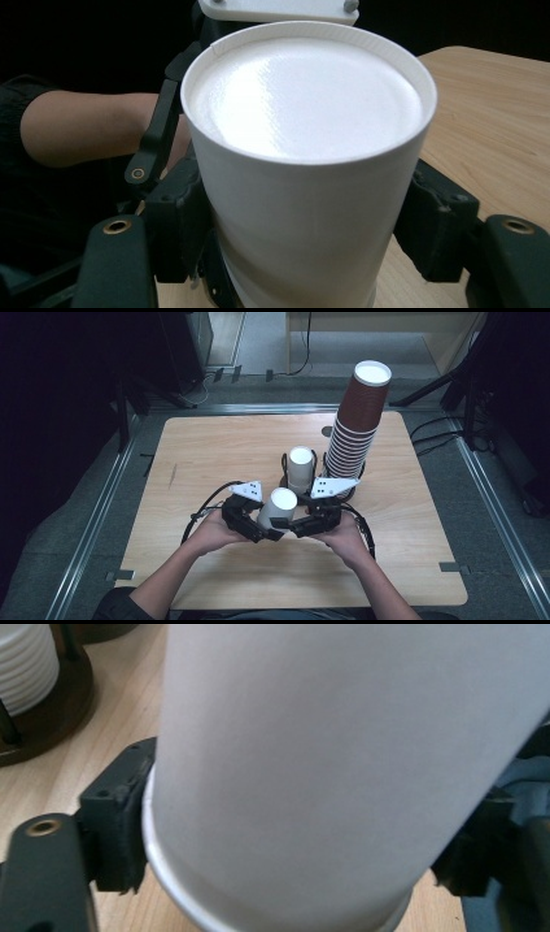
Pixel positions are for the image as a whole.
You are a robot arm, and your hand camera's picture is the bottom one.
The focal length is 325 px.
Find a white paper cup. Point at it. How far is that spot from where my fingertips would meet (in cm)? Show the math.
Where the fingertips would meet: at (270, 774), depth: about 11.4 cm
White paper cup: at (344, 737), depth: about 4.7 cm
Ahead = object depth - fingertip depth = 4.7 - 11.4 = -6.7 cm
Right of the fingertips: about 0.5 cm
Down from the fingertips: about -1.0 cm
Straight-line distance = sqrt(ahead^2 + right^2 + down^2) = sqrt((-6.7)^2 + 0.5^2 + (-1.0)^2) = 6.8 cm
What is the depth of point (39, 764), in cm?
17.3
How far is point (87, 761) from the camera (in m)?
0.181
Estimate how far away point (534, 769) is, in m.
0.289
